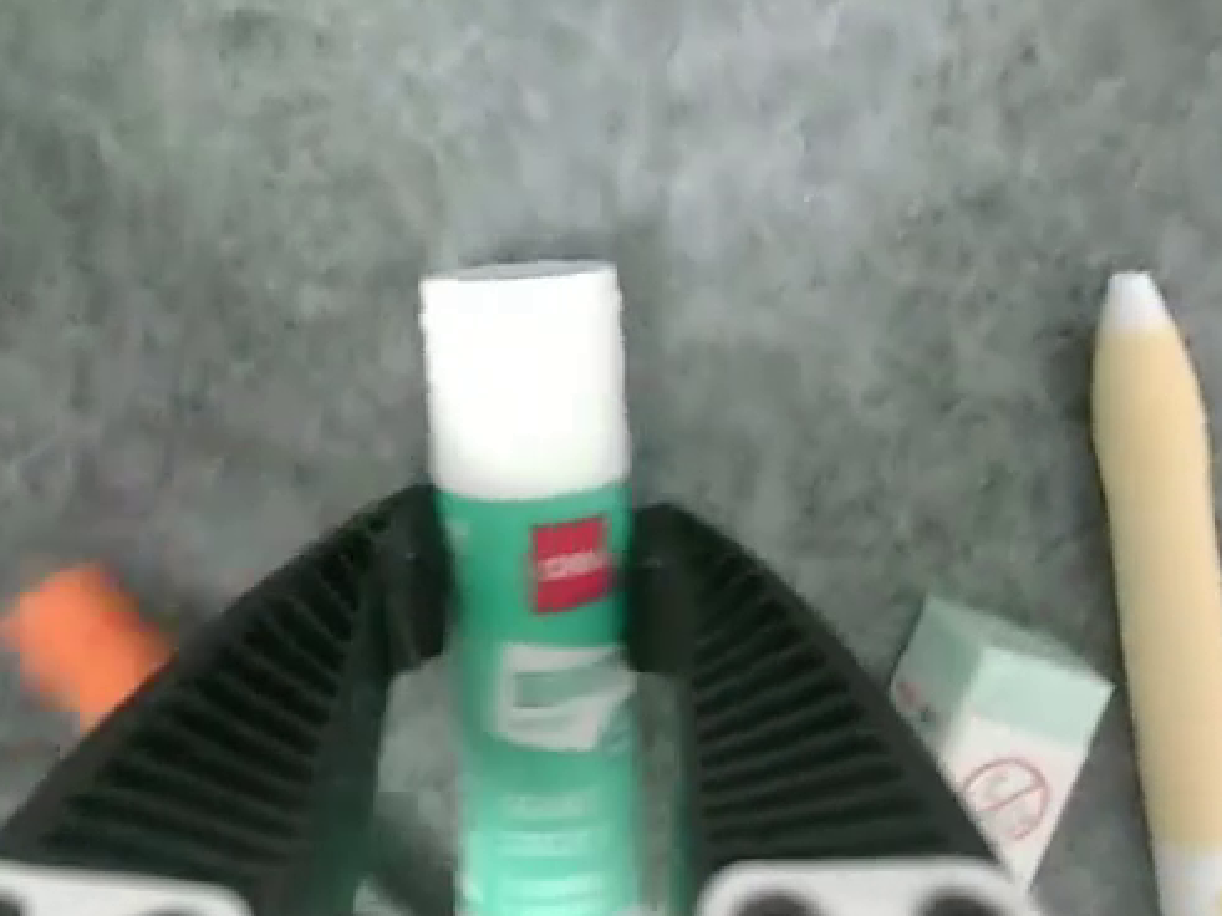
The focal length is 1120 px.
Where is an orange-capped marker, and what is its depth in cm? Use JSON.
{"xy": [80, 633], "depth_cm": 12.1}
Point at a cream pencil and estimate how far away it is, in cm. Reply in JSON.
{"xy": [1156, 504], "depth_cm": 12.2}
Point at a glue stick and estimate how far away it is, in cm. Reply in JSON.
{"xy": [523, 379], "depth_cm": 10.6}
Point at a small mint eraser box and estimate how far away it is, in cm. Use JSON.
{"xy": [1006, 715], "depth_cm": 11.7}
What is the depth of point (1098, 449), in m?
0.126
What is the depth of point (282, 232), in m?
0.118
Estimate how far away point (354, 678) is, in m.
0.097
